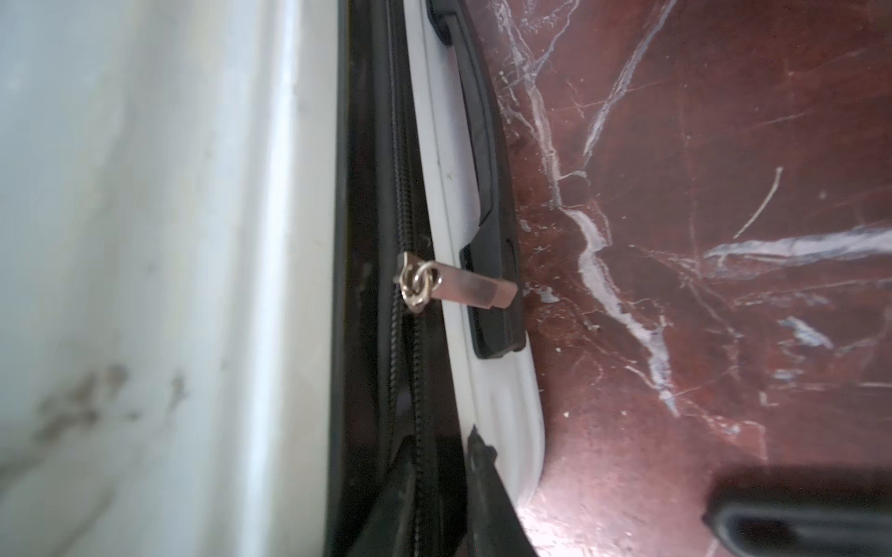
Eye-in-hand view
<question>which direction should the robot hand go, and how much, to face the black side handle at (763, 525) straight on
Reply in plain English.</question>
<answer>About 12.5 centimetres right and 4.6 centimetres down.</answer>
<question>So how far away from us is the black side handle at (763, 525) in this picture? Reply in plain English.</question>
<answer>That's 12.0 centimetres.</answer>
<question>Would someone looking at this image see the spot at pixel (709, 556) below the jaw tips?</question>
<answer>Yes.</answer>
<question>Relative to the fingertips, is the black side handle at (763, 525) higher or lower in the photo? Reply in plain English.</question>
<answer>The black side handle at (763, 525) is lower in the photo.</answer>
